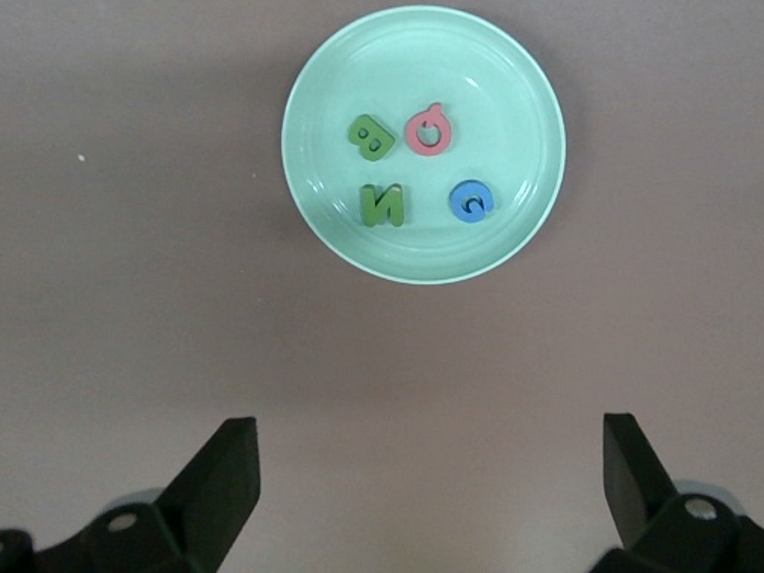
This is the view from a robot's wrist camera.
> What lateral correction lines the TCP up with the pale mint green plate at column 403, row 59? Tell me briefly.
Roughly 3.3 cm left.
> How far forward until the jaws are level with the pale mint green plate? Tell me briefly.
26.4 cm.
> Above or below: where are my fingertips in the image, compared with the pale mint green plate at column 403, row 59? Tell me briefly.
In the image, the fingertips are below the pale mint green plate at column 403, row 59.
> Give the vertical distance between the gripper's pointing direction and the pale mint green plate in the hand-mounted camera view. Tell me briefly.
Target offset 13.7 cm up.
